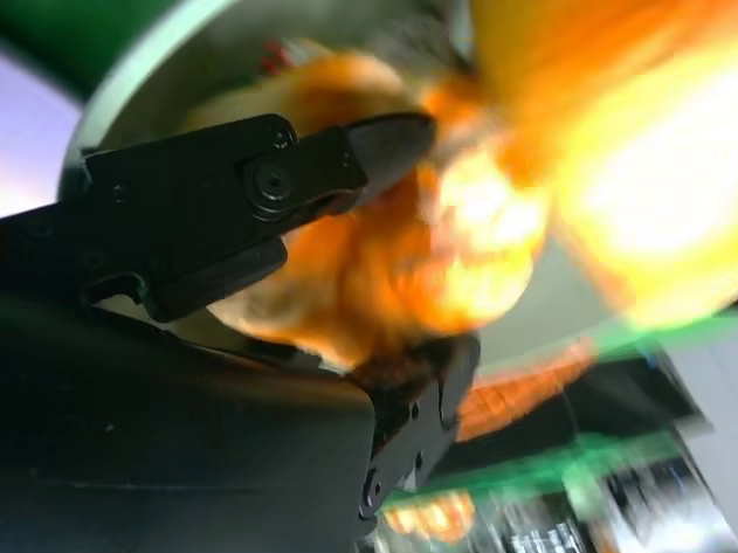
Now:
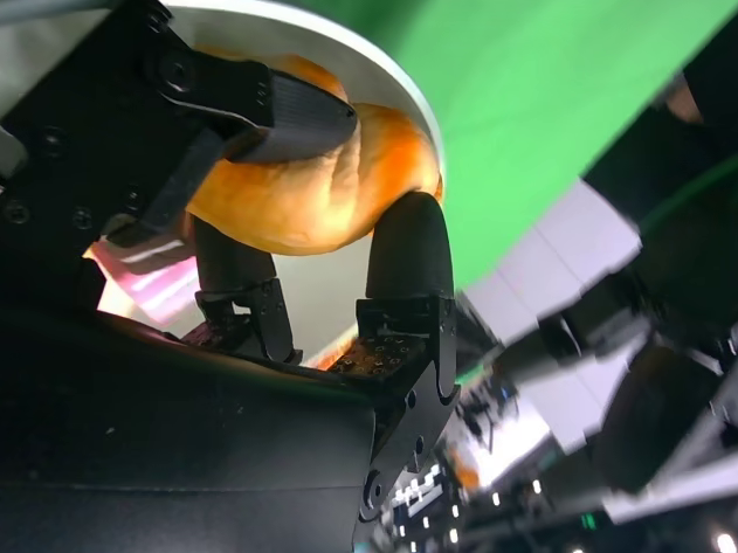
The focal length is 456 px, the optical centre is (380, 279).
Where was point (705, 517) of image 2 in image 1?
out of view
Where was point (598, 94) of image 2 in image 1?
out of view
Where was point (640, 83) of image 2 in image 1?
out of view
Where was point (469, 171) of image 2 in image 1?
out of view
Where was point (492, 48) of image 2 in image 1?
out of view
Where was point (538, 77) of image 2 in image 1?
out of view
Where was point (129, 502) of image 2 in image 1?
on the gripper
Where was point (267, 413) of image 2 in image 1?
on the gripper
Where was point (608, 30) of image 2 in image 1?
out of view
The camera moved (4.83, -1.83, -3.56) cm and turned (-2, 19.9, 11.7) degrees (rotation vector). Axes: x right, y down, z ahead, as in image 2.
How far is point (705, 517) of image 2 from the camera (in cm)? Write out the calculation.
Same point in image 1: out of view, so can't triangulate
Depth ≈ 413.4 cm
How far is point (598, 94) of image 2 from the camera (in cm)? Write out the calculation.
Same point in image 1: out of view, so can't triangulate
Depth ≈ 45.3 cm
